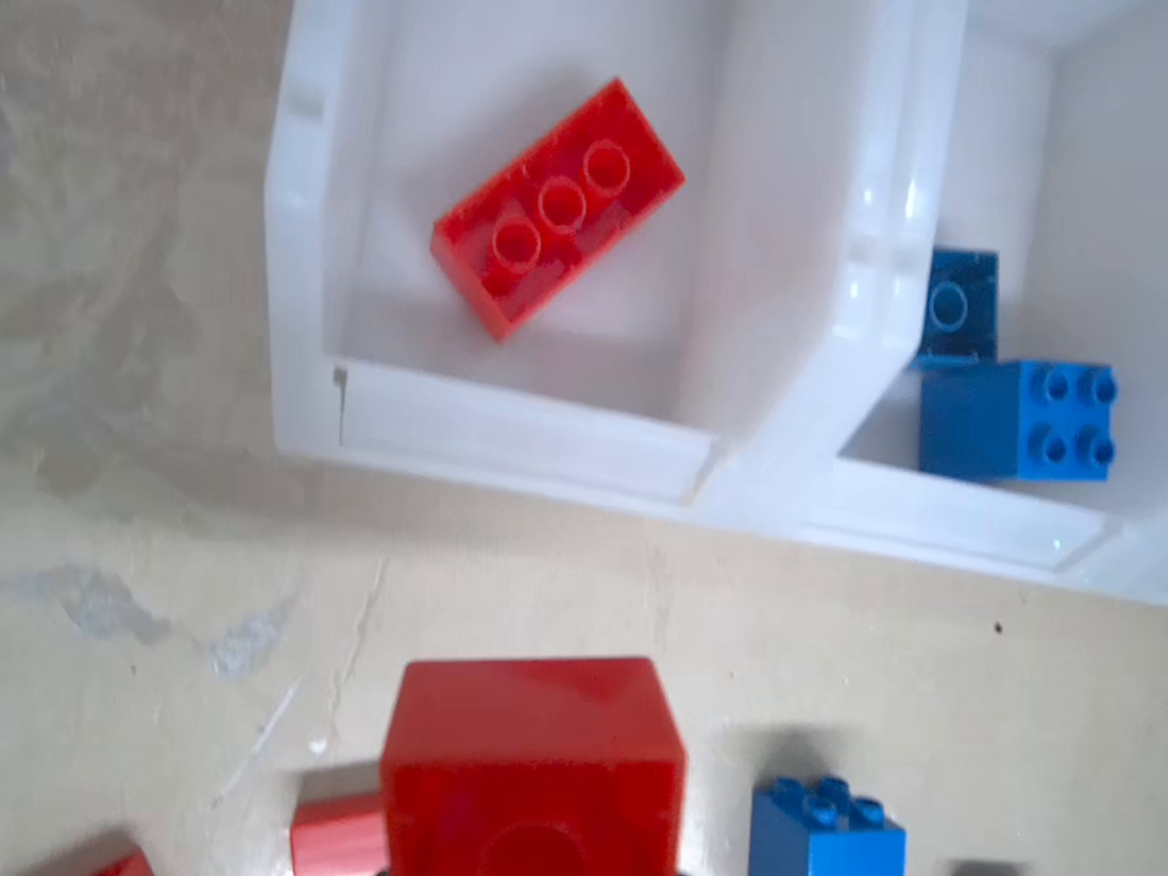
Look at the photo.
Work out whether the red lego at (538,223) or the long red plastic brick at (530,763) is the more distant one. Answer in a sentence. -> Seen from the camera, of the red lego at (538,223) and the long red plastic brick at (530,763) the further one is the red lego.
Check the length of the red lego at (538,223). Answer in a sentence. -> The overall length of the red lego at (538,223) works out to 6.6 centimetres.
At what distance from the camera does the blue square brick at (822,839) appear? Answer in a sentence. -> The blue square brick at (822,839) lies at roughly 20.1 centimetres from the camera.
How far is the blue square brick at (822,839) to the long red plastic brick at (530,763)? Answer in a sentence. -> The blue square brick at (822,839) and the long red plastic brick at (530,763) are 16.6 centimetres apart.
